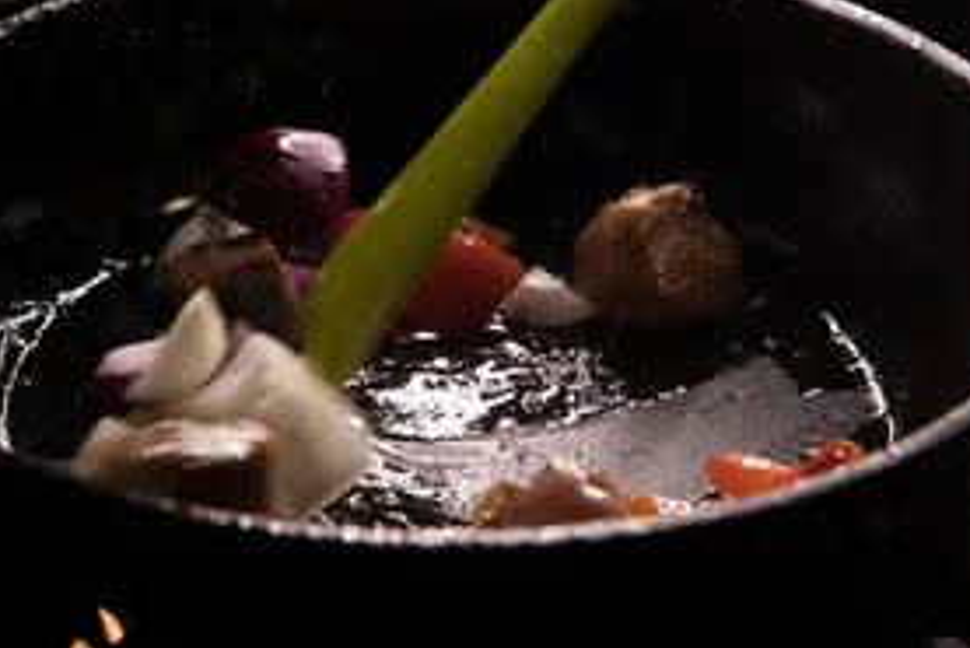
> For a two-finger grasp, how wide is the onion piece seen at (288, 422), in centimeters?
3.6 centimeters.
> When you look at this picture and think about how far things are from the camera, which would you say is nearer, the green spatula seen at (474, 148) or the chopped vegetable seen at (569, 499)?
The chopped vegetable.
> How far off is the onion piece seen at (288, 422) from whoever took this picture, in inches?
29.3 inches.
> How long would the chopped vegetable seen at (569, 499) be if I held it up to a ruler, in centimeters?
4.2 centimeters.
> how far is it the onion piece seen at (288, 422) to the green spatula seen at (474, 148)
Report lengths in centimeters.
9.3 centimeters.
